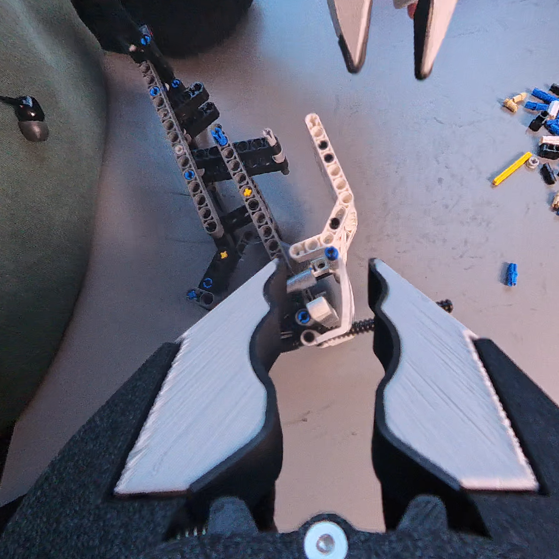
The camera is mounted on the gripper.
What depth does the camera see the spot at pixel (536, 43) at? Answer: 30.8 centimetres.
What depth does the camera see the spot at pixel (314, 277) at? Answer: 16.4 centimetres.
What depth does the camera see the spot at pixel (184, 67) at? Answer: 33.0 centimetres.
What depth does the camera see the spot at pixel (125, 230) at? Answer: 27.1 centimetres.
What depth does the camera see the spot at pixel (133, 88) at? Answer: 32.5 centimetres.
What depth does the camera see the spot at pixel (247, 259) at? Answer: 25.2 centimetres.
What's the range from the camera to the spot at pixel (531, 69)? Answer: 29.7 centimetres.
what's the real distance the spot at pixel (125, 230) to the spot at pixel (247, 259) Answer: 8.5 centimetres.
